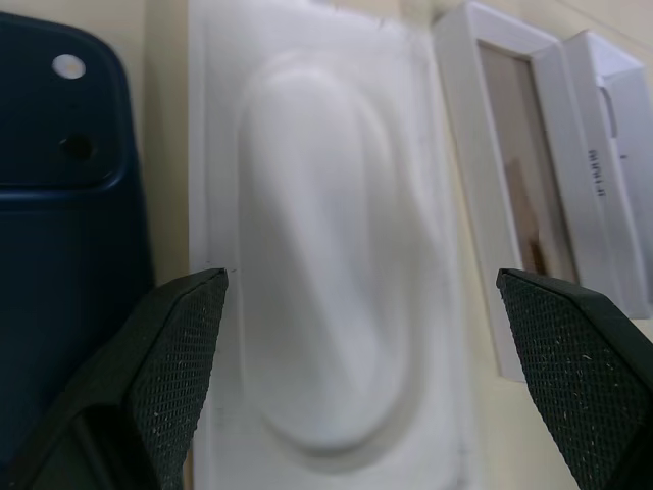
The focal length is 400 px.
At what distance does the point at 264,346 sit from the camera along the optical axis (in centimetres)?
11.9

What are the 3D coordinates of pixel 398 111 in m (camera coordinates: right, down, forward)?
(0.031, -0.059, 0.174)

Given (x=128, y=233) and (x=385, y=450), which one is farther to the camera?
(x=385, y=450)

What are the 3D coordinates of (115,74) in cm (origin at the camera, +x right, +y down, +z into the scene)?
(-5.6, -4.6, 10.5)

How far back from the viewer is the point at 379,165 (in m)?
0.162

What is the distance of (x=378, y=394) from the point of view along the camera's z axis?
0.461ft

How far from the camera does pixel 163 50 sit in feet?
0.395

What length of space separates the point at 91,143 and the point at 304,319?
3.04 inches

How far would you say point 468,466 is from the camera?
156mm

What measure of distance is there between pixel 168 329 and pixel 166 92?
0.081 meters

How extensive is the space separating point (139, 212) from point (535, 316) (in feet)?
0.317

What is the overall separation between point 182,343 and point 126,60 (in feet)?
0.292

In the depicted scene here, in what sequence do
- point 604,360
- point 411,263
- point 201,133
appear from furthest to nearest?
point 411,263 > point 201,133 > point 604,360

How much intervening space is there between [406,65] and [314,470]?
16.9cm

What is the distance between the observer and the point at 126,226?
10.0cm

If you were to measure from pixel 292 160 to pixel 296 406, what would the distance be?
0.080 meters

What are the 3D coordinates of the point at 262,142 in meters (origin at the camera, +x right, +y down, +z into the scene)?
(-0.021, -0.034, 0.133)

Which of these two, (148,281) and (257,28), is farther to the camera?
(257,28)

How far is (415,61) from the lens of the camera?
189 millimetres

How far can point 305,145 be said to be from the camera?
143mm

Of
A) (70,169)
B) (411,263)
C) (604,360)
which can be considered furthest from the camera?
(411,263)

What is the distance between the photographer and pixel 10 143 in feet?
0.292
